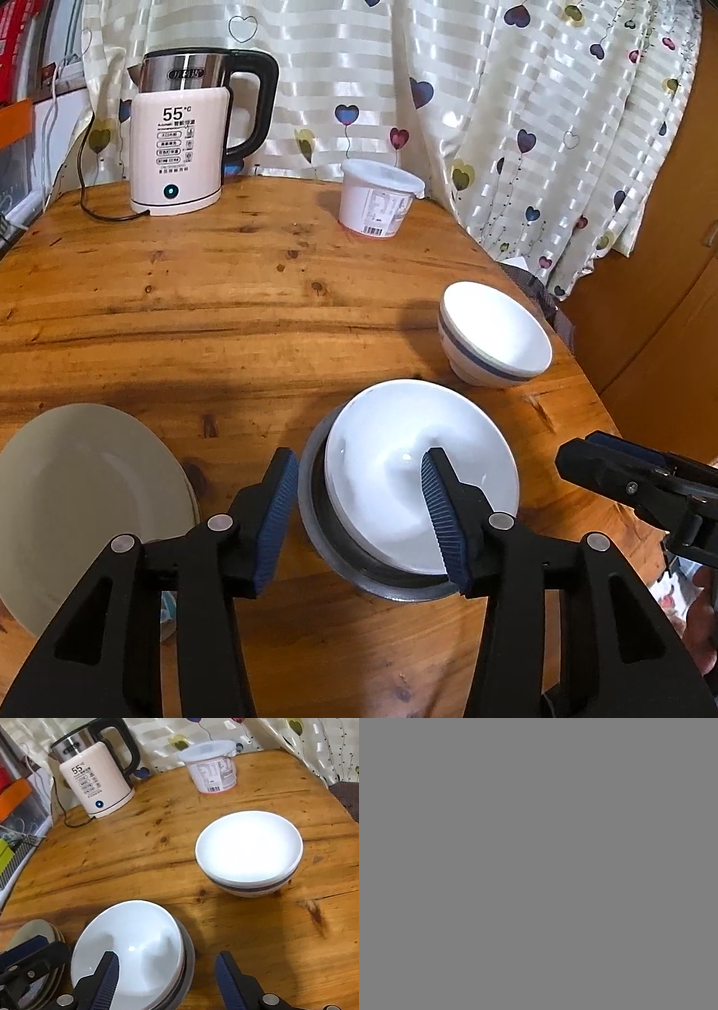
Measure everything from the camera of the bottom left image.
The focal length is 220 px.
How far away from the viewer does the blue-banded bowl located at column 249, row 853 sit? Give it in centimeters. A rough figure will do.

25cm

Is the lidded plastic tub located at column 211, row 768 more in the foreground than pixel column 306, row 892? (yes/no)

no

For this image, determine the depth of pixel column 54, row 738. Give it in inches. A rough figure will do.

21in

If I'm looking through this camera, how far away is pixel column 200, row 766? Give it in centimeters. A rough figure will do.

39cm

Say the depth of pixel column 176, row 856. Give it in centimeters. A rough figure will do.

34cm

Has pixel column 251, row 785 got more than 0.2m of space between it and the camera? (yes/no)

yes

